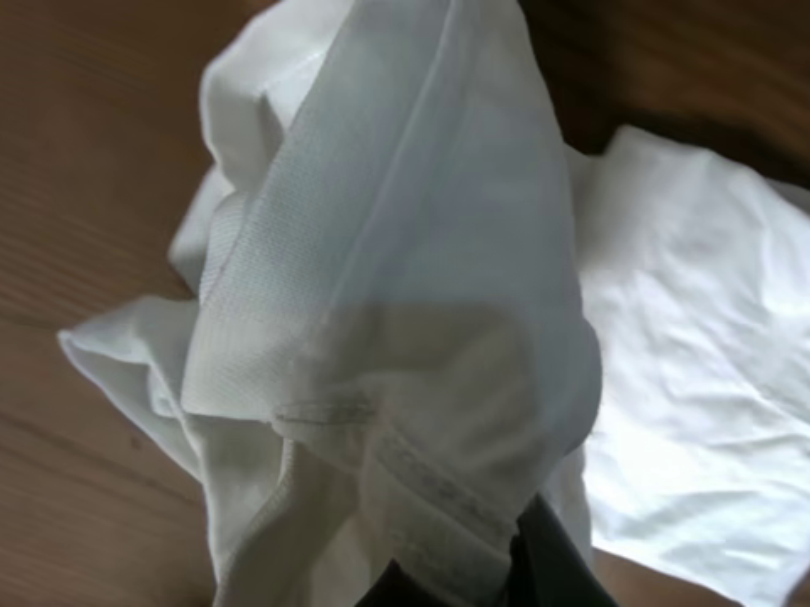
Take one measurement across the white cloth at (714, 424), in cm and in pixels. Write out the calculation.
Real size ~ 19.9 cm
Edges: (657, 569), (806, 193)
Size in pixels = sqrt((806 - 657)**2 + (569 - 193)**2) = 404 px
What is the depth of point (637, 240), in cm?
23.2
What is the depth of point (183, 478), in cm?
29.9
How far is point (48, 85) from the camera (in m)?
0.260
